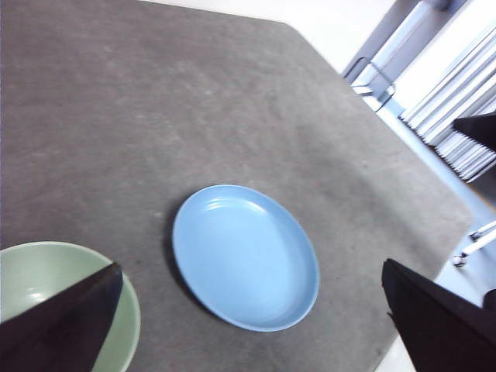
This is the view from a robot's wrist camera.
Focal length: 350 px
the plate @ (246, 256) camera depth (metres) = 0.452
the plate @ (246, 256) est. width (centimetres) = 20.0
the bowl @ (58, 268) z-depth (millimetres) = 310
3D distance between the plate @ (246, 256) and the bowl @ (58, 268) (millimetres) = 215
